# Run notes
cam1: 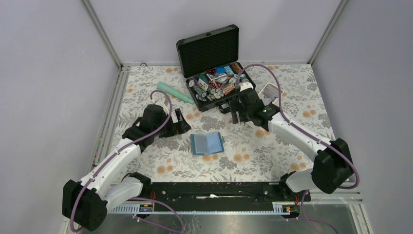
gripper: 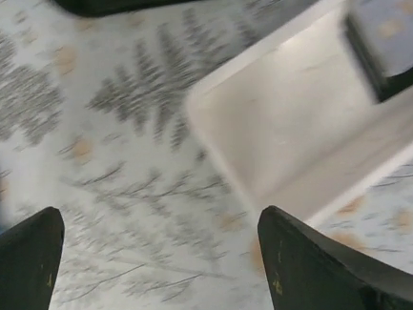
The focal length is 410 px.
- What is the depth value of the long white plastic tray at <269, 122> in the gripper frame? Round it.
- roughly 28 centimetres
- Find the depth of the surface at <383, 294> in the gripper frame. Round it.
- roughly 7 centimetres
